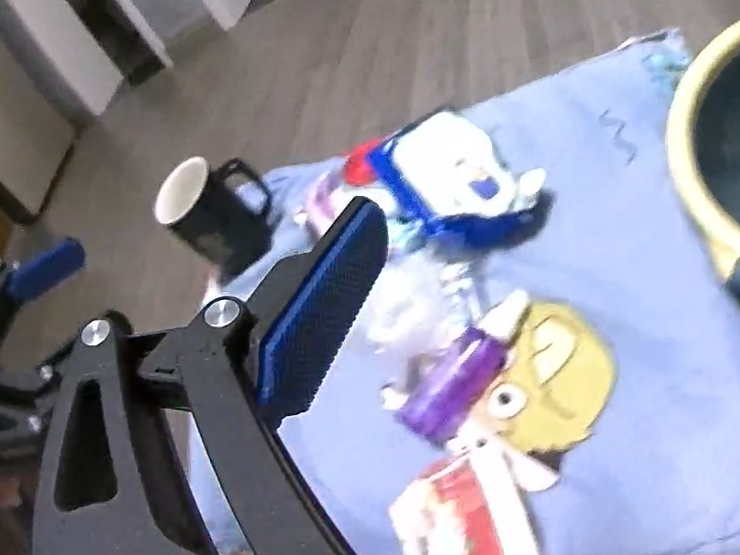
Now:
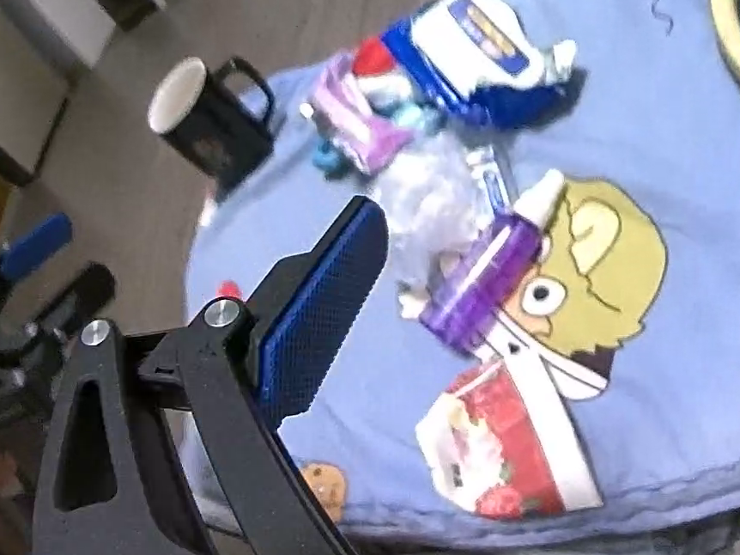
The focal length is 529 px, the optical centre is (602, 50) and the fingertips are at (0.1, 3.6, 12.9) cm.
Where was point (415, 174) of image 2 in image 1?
[394, 292]
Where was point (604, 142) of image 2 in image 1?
[565, 267]
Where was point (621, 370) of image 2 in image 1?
[571, 469]
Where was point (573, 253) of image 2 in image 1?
[533, 364]
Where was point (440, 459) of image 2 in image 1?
[410, 533]
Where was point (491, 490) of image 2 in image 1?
out of view
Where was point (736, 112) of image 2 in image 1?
[684, 245]
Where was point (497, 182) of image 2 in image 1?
[469, 296]
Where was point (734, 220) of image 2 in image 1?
[676, 346]
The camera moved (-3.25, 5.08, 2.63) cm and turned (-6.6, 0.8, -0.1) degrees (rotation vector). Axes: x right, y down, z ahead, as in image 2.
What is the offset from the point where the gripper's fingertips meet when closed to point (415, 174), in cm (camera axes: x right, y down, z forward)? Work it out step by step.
Match in image 1: (394, 292)
Lens distortion: too large to triangulate
Depth ≈ 29.9 cm
Right of the camera ≈ -11.3 cm
Down from the camera ≈ 7.5 cm
Offset = (right, down, depth) − fingertips = (-11.3, 7.5, 29.9) − (0.1, 3.6, 12.9) = (-11.4, 3.9, 17.0) cm
Between the fingers? no
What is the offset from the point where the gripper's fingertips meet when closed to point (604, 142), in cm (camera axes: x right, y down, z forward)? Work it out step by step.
Match in image 1: (565, 267)
Lens distortion: too large to triangulate
Depth ≈ 33.6 cm
Right of the camera = (x − centre x) × depth ÷ focal length = (604 − 602) × 33.6 ÷ 529 = 0.1 cm
Down from the camera = (y − centre y) × depth ÷ focal length = (142 − 50) × 33.6 ÷ 529 = 5.8 cm
Offset = (right, down, depth) − fingertips = (0.1, 5.8, 33.6) − (0.1, 3.6, 12.9) = (0.0, 2.2, 20.7) cm
Between the fingers? no
